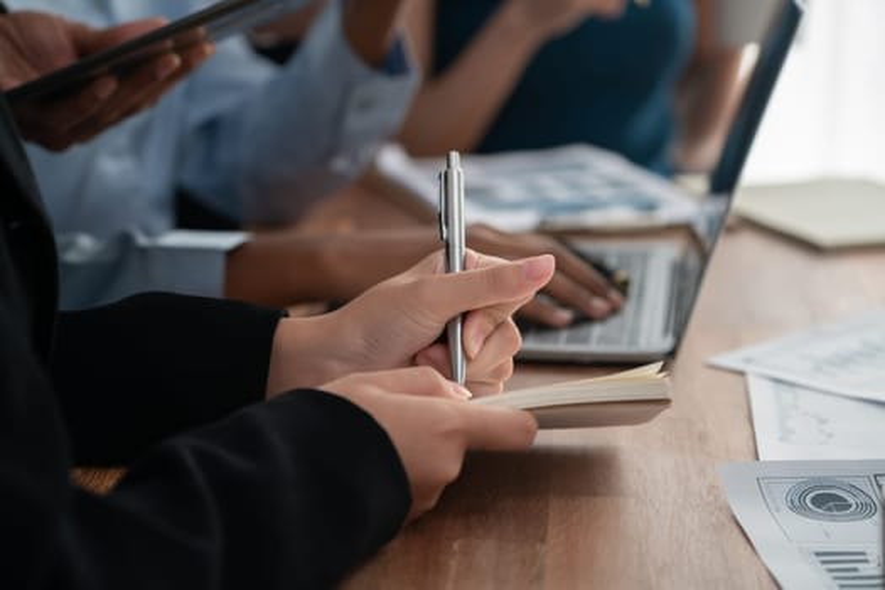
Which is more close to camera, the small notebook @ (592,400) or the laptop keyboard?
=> Closer: the small notebook
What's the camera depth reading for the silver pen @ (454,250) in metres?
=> 1.06 m.
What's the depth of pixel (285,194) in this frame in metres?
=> Its depth is about 1.74 m.
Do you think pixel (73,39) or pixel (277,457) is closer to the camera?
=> Pixel (277,457), I think.
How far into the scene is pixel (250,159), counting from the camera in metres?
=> The depth is 1.74 m.
